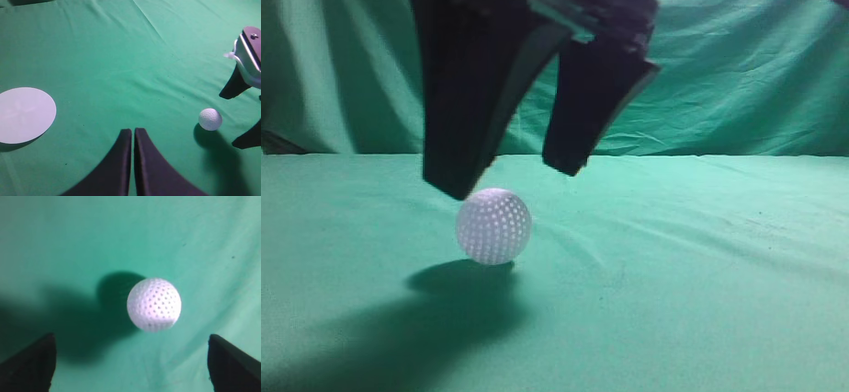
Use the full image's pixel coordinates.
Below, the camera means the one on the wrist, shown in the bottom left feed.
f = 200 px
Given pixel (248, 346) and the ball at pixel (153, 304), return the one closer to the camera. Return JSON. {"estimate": "ball at pixel (153, 304)"}
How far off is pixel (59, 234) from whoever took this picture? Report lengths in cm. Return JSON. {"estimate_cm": 19.3}
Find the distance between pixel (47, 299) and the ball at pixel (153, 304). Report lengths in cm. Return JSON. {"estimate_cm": 10.7}
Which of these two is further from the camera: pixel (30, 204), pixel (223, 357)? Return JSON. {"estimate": "pixel (30, 204)"}
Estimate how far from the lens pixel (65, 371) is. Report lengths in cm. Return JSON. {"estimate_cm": 19.3}
